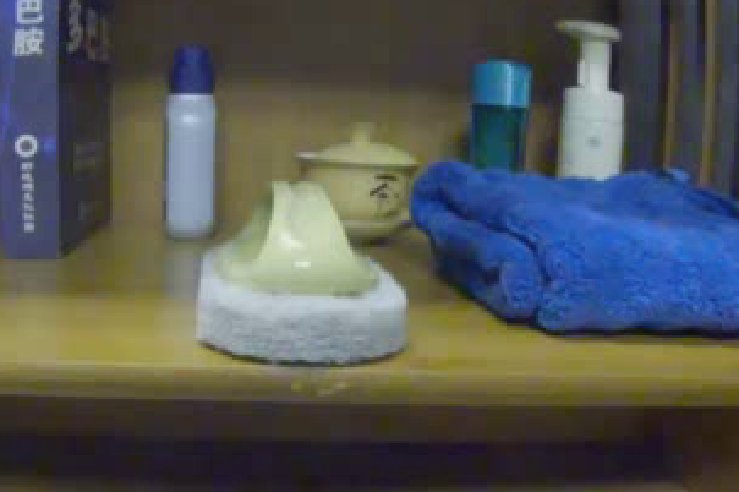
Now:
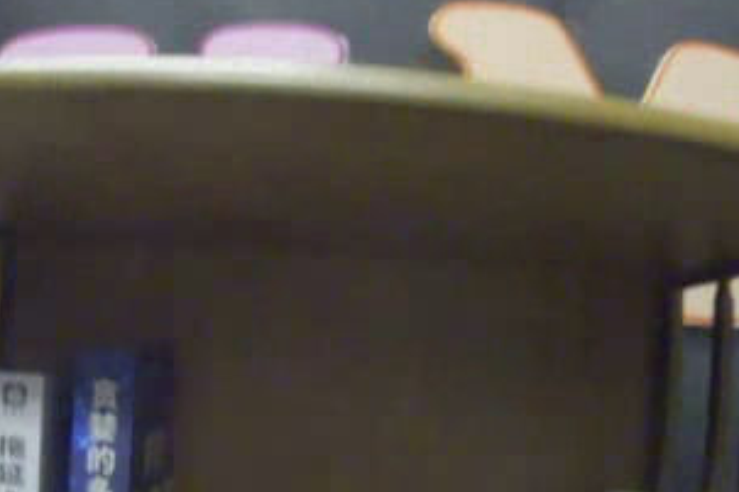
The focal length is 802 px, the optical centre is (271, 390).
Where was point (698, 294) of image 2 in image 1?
out of view
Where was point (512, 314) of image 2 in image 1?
out of view
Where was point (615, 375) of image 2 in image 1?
out of view
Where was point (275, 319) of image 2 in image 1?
out of view
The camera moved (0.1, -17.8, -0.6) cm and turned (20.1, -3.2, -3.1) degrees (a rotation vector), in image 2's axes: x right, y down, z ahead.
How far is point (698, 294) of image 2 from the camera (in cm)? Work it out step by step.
In image 1: out of view, so can't triangulate
Estimated depth ≈ 57.7 cm
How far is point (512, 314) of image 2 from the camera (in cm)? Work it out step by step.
In image 1: out of view, so can't triangulate
Estimated depth ≈ 60.9 cm
